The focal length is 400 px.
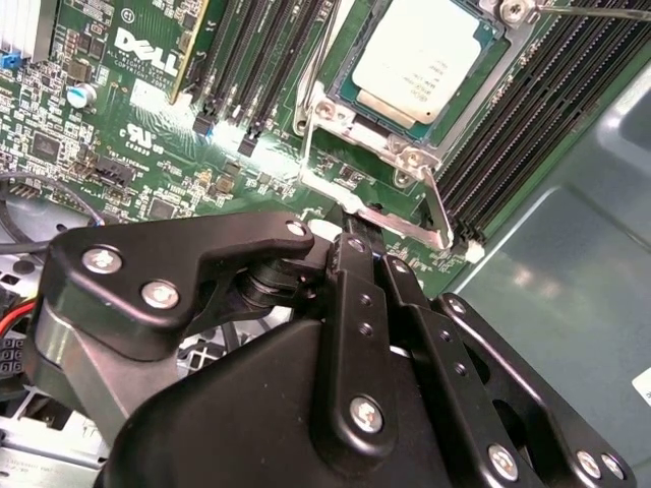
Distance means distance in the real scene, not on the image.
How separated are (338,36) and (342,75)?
15 millimetres

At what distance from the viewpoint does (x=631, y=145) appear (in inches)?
6.68

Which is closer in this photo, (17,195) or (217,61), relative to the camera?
(217,61)

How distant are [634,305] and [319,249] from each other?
113 mm

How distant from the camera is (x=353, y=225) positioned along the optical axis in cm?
14.8

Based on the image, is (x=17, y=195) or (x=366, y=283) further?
(x=17, y=195)

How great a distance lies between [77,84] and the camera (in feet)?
0.565

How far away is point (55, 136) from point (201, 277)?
15.1 centimetres

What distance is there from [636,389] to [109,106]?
0.231 meters

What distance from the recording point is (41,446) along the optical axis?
7.22 inches

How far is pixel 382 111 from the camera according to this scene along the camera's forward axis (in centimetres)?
17.6

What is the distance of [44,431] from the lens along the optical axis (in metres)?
0.181

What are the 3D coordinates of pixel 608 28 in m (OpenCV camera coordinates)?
(0.117, -0.088, 0.164)

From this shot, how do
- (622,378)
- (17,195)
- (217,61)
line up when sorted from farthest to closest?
(17,195), (217,61), (622,378)

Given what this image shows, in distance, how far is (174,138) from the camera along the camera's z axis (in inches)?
7.38

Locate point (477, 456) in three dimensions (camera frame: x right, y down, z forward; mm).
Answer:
(25, 35, 65)

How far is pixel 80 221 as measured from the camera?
0.222m

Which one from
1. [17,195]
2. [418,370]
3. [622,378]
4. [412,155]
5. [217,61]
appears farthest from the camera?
[17,195]

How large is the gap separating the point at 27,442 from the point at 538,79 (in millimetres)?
281

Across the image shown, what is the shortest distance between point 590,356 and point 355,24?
0.157 metres

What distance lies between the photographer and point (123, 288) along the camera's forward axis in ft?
0.220

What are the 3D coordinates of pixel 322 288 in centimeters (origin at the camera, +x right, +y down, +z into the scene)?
(0.0, 1.3, 11.0)

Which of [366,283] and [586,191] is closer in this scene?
[366,283]
